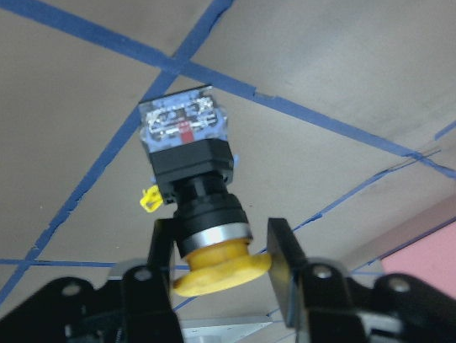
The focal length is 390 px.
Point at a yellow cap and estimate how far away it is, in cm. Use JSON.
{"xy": [221, 266], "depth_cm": 13.2}
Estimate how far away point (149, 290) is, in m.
0.101
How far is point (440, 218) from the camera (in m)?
0.509
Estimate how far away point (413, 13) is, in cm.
21.4
